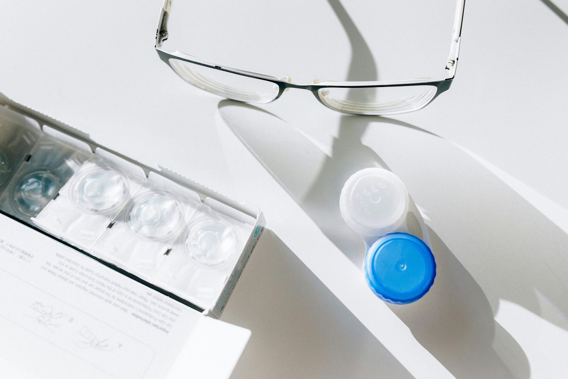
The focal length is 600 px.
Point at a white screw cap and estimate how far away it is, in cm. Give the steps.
Location: (374, 202)
Opposite edges: (339, 205), (408, 199)
Size in the image = √((408 - 339)² + (205 - 199)²) = 69 px
Physical size ≈ 2.7 cm
Depth = focal length × physical size / size in the image = 600 × 2.7 / 69 = 23.5 cm
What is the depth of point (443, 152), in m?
0.249
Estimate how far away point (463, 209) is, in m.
0.244
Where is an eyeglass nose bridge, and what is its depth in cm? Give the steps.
Location: (290, 85)
Opposite edges: (274, 83), (321, 87)
Size in the image = √((321 - 274)² + (87 - 83)²) = 47 px
Physical size ≈ 1.9 cm
Depth = focal length × physical size / size in the image = 600 × 1.9 / 47 = 24.3 cm
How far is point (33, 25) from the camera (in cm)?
26.7
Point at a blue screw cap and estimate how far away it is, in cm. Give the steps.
Location: (399, 268)
Opposite edges: (369, 248), (429, 288)
Size in the image = √((429 - 369)² + (288 - 248)²) = 72 px
Physical size ≈ 2.7 cm
Depth = focal length × physical size / size in the image = 600 × 2.7 / 72 = 22.5 cm
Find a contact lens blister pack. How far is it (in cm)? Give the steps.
Location: (91, 199)
Opposite edges: (53, 234), (130, 162)
Size in the image = √((130 - 53)² + (234 - 162)²) = 105 px
Physical size ≈ 4.1 cm
Depth = focal length × physical size / size in the image = 600 × 4.1 / 105 = 23.4 cm
